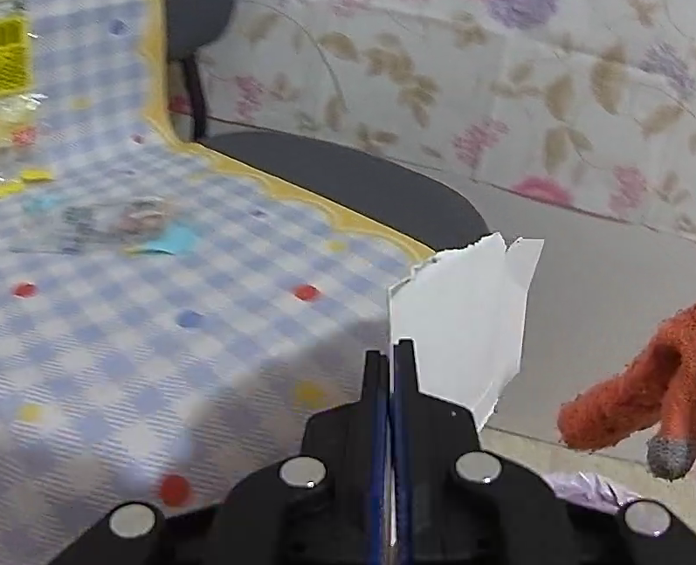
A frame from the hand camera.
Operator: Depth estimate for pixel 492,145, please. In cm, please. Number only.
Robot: 60.7
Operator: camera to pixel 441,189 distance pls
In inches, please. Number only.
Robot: 17.9
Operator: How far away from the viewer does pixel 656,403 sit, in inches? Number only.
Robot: 7.0
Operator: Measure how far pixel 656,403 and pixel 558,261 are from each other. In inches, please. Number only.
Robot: 19.8
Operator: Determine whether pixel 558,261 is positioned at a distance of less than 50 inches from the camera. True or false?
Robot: True
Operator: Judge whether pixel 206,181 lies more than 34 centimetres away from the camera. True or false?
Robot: True
